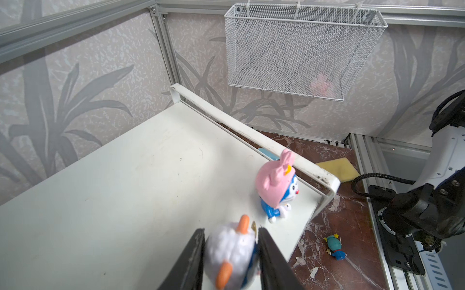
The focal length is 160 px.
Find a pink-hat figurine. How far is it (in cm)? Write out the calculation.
Pixel: (276, 185)
Opposite edges: (256, 188), (297, 183)
Span in the image = √((297 − 256)² + (188 − 183)²) = 41 px
Actual span ≈ 2.6 cm
Depth = focal length × actual span ÷ span in the image = 160 × 2.6 ÷ 41 = 10.1 cm
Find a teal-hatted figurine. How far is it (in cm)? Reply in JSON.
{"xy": [335, 246], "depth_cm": 38.6}
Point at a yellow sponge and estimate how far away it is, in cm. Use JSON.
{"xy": [339, 166], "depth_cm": 52.5}
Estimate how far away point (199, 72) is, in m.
0.648
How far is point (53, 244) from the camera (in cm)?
11.7
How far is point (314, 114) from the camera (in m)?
0.635
